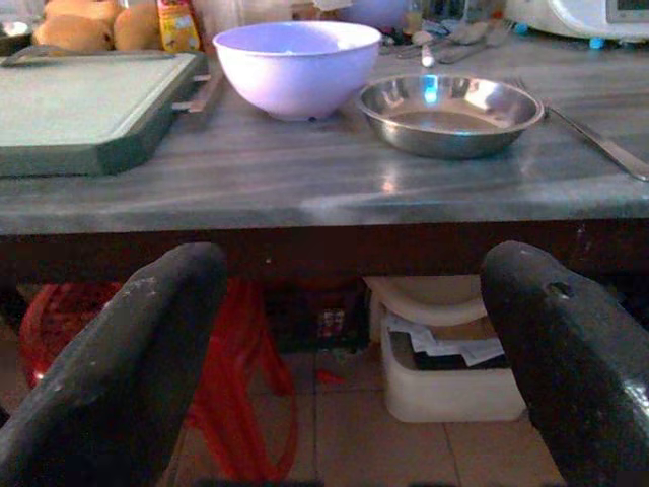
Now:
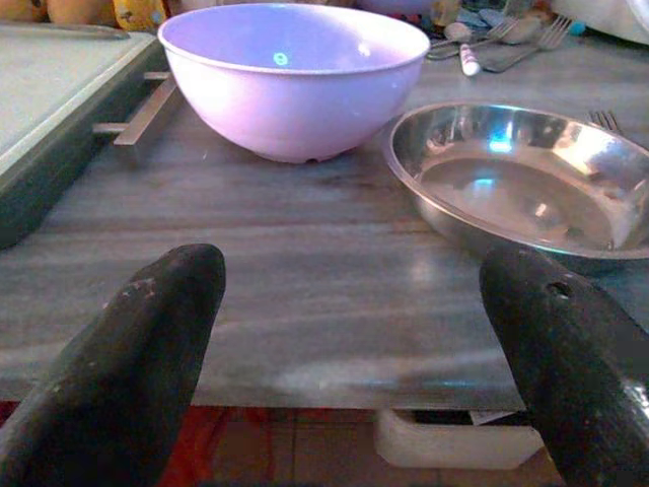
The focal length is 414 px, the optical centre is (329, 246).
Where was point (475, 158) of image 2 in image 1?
[417, 111]
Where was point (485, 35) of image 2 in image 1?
[445, 39]
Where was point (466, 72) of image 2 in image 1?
[424, 64]
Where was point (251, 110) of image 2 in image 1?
[274, 80]
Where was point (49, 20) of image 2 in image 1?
[116, 49]
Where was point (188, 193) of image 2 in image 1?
[235, 138]
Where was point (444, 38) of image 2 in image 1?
[411, 43]
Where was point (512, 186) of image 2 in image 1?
[443, 123]
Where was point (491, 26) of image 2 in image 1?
[450, 32]
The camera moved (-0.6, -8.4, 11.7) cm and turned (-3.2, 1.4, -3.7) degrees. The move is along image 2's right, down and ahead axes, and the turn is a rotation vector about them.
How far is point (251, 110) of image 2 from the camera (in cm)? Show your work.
Same point in image 1: (274, 80)
Lens distortion: small
With the camera's turn undone = (274, 80) rotated by (3.2, -1.4, 3.7) degrees = (274, 48)
Disparity in y = 48 - 110 = -62 px
Pixels from centre = 48 - 246 = -198 px
Depth = (focal length · move down - pixels from centre · move ahead) / disparity = (414 · (-8.4) - (-198) · 11.7) / (-62) = (-3477.6 - (-2316.6)) / (-62) = -1161 / (-62) = 18.7 cm
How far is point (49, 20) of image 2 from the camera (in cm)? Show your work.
Same point in image 1: (116, 49)
Lens distortion: small
With the camera's turn undone = (116, 49) rotated by (3.2, -1.4, 3.7) degrees = (111, 3)
Disparity in x = 111 - 49 = 62 px
Pixels from centre = 111 - 329 = -218 px
Depth = (focal length · move right - pixels from centre · move ahead) / disparity = (414 · (-0.6) - (-218) · 11.7) / 62 = (-248.4 - (-2550.6)) / 62 = 2302.2 / 62 = 37.1 cm
